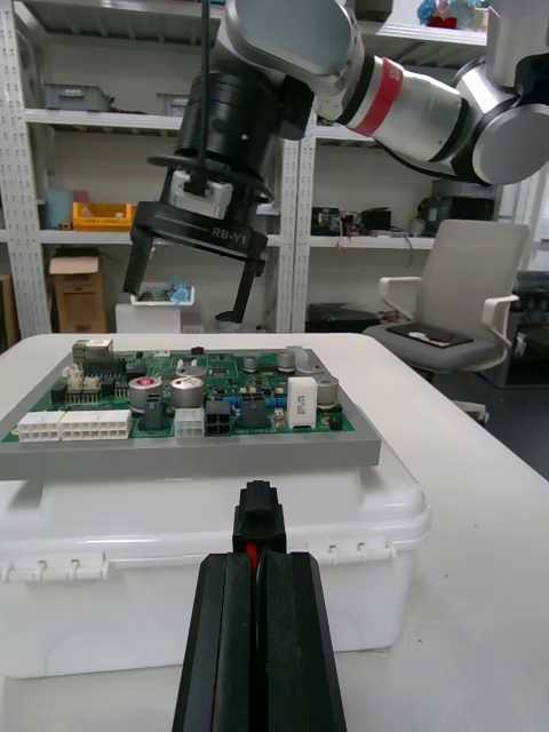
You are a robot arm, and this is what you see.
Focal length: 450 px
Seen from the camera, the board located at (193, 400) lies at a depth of 0.246 meters.
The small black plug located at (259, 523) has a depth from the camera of 0.118 meters.
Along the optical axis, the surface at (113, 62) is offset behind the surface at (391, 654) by 2.237 meters.
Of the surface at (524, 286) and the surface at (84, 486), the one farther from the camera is the surface at (524, 286).
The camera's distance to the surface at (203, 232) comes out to 0.359 meters.
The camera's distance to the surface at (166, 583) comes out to 0.240 meters.
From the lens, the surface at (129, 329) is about 2.638 meters away.
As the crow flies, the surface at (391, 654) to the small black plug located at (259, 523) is 0.228 meters.
